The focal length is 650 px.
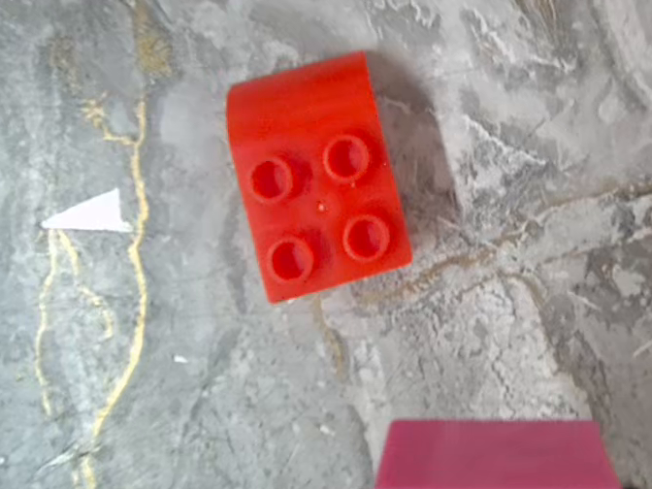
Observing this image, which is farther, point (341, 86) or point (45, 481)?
point (45, 481)

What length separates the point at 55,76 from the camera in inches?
6.82

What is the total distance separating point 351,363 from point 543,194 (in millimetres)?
61

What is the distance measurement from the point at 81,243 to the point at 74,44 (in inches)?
1.73

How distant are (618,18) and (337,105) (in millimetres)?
73

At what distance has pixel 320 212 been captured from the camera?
0.478ft

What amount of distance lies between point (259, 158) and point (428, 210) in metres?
0.043

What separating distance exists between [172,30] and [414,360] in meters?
0.095

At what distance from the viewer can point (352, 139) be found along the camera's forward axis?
0.459 ft

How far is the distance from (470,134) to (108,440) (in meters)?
0.109

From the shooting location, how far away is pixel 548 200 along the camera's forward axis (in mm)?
155

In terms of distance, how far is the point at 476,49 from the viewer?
0.506 feet

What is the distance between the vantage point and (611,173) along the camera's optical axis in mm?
151

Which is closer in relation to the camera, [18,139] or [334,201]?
[334,201]

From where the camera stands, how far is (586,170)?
0.152 meters

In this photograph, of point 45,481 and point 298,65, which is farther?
point 45,481

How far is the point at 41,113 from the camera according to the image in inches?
6.88

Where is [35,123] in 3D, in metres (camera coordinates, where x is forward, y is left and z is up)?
(0.175, 0.065, 0.028)

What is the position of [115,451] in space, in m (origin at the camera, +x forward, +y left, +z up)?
(0.179, 0.046, -0.044)

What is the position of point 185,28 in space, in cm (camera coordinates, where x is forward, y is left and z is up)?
(16.7, 3.2, 4.9)

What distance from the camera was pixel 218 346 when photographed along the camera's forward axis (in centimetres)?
17.3
